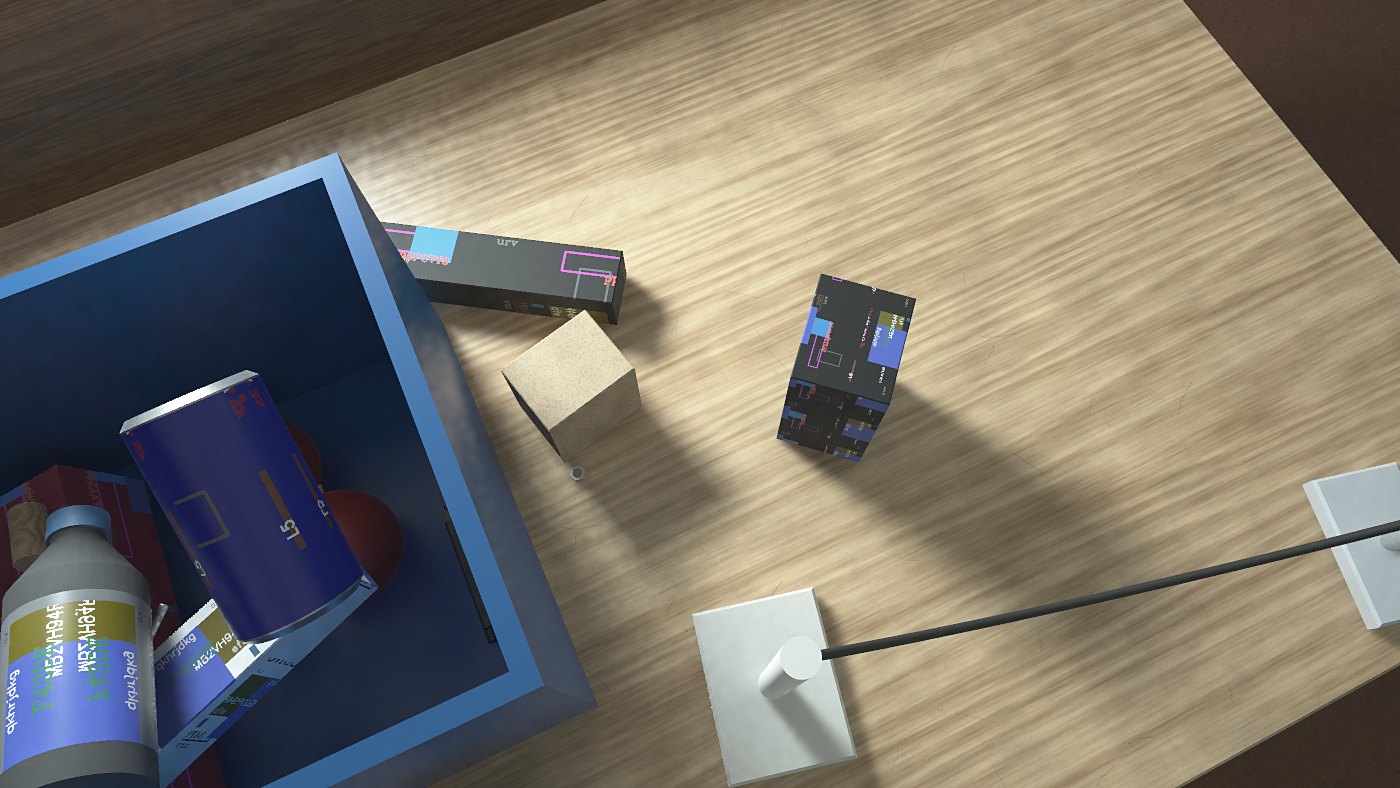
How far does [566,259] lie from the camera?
690 millimetres

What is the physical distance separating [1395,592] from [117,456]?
0.864m

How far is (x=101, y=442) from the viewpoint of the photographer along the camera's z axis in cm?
63.3

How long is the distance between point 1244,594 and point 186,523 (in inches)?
25.25

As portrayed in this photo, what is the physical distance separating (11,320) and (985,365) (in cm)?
60.4

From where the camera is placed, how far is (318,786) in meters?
0.399

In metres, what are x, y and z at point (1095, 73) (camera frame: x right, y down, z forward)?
(0.328, -0.266, 0.790)

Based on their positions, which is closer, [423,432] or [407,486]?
[423,432]

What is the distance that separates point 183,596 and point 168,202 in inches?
12.45

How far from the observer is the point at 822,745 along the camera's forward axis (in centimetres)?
59.6

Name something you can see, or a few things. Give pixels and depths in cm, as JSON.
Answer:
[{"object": "can", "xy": [245, 507], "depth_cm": 44.4}]

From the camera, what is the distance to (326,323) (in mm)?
625

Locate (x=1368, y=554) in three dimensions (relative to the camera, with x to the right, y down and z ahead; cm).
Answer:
(44.6, 10.7, 63.5)

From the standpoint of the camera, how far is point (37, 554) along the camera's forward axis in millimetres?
551

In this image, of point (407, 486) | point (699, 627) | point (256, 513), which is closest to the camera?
point (256, 513)

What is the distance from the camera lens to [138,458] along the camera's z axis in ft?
1.449

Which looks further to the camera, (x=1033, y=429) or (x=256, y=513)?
(x=1033, y=429)

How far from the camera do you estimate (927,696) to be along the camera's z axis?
62.0 cm
